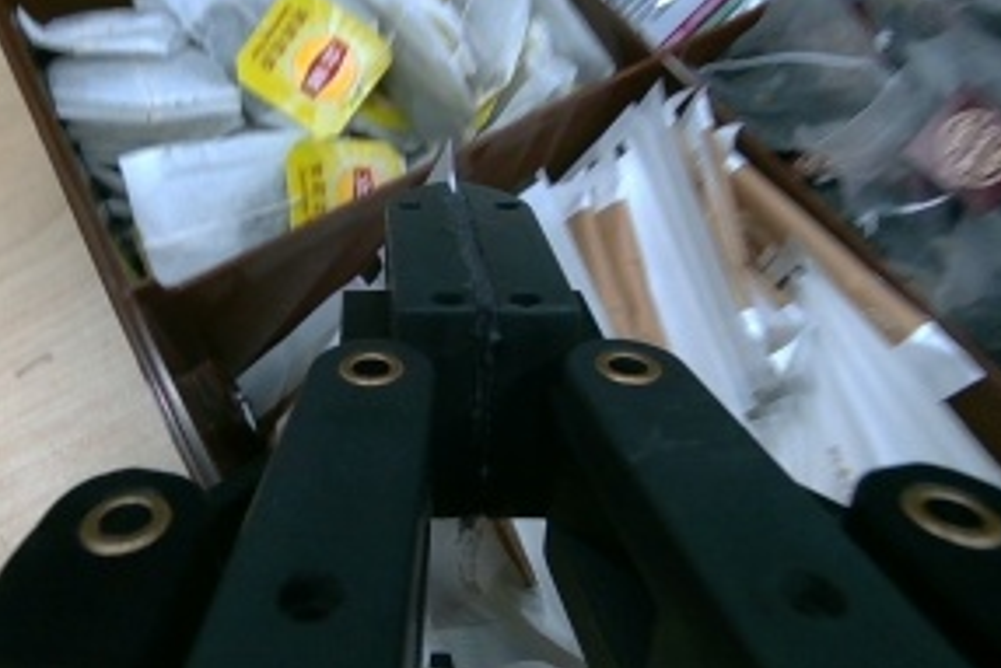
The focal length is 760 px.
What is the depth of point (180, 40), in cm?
18.9
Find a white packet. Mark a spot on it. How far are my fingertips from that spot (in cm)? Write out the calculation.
Where the fingertips would meet: pixel (467, 283), depth ≈ 11.2 cm
White packet: pixel (204, 187), depth ≈ 16.2 cm
Ahead = object depth - fingertip depth = 16.2 - 11.2 = 5.0 cm
Right of the fingertips ≈ -5.1 cm
Down from the fingertips ≈ -2.0 cm
Distance = √(ahead² + right² + down²) = √(5.0² + (-5.1)² + (-2.0)²) = 7.4 cm
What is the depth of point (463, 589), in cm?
10.3
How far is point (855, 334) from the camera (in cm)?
13.4
